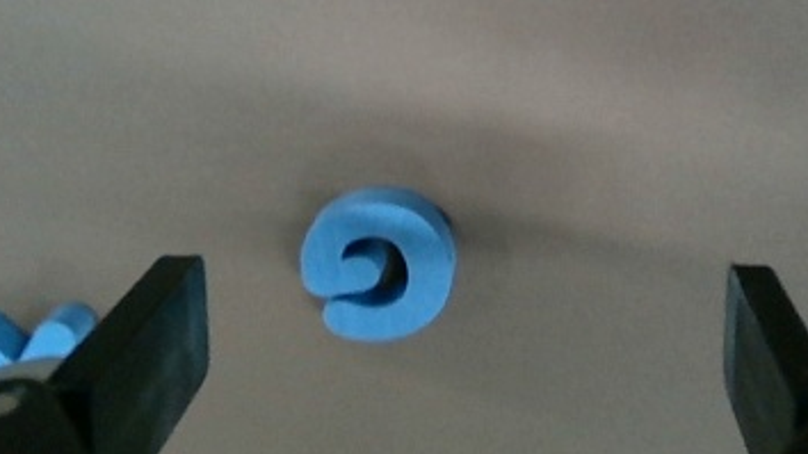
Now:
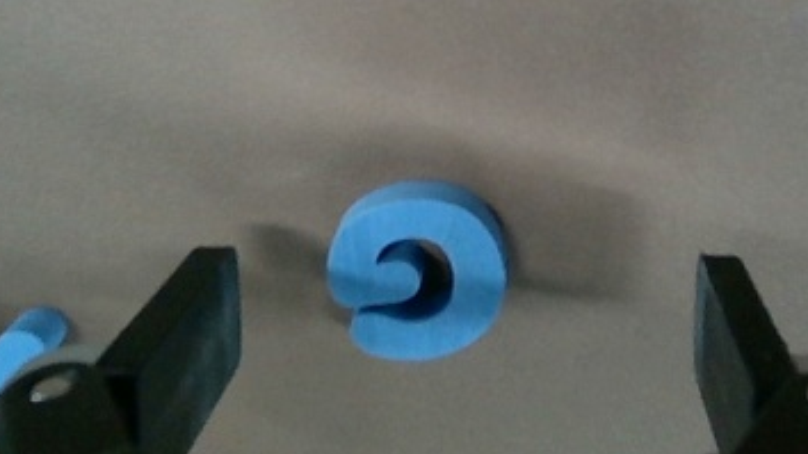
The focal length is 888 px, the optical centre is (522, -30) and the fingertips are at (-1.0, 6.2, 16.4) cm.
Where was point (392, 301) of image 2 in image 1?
[357, 291]
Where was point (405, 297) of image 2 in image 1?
[368, 287]
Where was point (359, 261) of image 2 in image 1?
[326, 256]
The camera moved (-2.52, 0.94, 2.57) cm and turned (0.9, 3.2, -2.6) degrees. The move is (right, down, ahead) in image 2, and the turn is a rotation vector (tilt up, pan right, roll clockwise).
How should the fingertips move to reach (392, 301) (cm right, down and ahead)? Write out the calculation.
Match in image 1: (357, 291)
Lens distortion: small
Corrected for the turn = (357, 291) rotated by (-0.9, -3.2, 2.6) degrees = (289, 302)
Shift in x = 289 - 392 = -103 px
Pixels from centre = 289 - 522 = -233 px
Depth = (focal length * move right - pixels from centre * move ahead) / shift = (888 * (-2.52) - (-233) * 2.57) / (-103) = (-2237.76 - (-598.81)) / (-103) = -1638.95 / (-103) = 15.9 cm
Right of the camera = (x - centre x) * depth / focal length = (392 - 522) * 15.9 / 888 = -2.3 cm
Down from the camera = (y - centre y) * depth / focal length = (301 - (-30)) * 15.9 / 888 = 5.9 cm
Offset = (right, down, depth) - fingertips = (-2.3, 5.9, 15.9) - (-1.0, 6.2, 16.4) = (-1.3, -0.3, -0.5) cm
Between the fingers? yes
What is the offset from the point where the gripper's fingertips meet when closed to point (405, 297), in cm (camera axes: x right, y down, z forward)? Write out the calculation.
Match in image 1: (368, 287)
Lens distortion: small
Corrected for the turn = (368, 287) rotated by (-0.9, -3.2, 2.6) degrees = (300, 298)
Shift in x = 300 - 405 = -105 px
Pixels from centre = 300 - 522 = -222 px
Depth = (focal length * move right - pixels from centre * move ahead) / shift = (888 * (-2.52) - (-222) * 2.57) / (-105) = (-2237.76 - (-570.54)) / (-105) = -1667.22 / (-105) = 15.9 cm
Right of the camera = (x - centre x) * depth / focal length = (405 - 522) * 15.9 / 888 = -2.1 cm
Down from the camera = (y - centre y) * depth / focal length = (297 - (-30)) * 15.9 / 888 = 5.9 cm
Offset = (right, down, depth) - fingertips = (-2.1, 5.9, 15.9) - (-1.0, 6.2, 16.4) = (-1.1, -0.3, -0.5) cm
Between the fingers? yes
